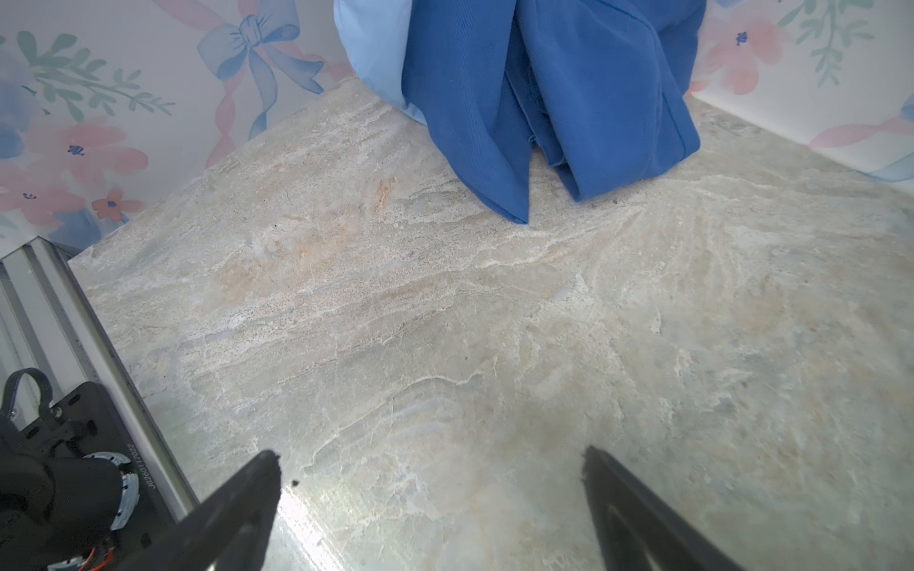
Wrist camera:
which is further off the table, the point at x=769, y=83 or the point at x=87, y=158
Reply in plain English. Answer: Of the point at x=769, y=83 and the point at x=87, y=158, the point at x=87, y=158 is higher.
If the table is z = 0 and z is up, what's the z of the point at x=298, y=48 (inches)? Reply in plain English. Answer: Relative to the table, the height of the point at x=298, y=48 is 1.2 inches.
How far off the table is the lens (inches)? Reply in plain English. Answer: The lens's height over the table is 11.7 inches.
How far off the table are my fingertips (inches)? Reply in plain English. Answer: The fingertips are 7.5 inches off the table.
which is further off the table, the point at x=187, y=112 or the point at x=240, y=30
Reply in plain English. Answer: Of the point at x=187, y=112 and the point at x=240, y=30, the point at x=240, y=30 is higher.
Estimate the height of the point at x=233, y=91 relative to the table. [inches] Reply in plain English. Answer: Relative to the table, the height of the point at x=233, y=91 is 1.0 inches.
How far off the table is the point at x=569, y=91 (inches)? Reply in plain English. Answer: Measured up from the table, the point at x=569, y=91 is at 3.5 inches.
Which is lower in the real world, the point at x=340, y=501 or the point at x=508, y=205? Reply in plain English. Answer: Of the point at x=340, y=501 and the point at x=508, y=205, the point at x=340, y=501 is lower.
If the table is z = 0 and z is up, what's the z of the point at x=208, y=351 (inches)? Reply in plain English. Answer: Measured up from the table, the point at x=208, y=351 is at 0.0 inches.
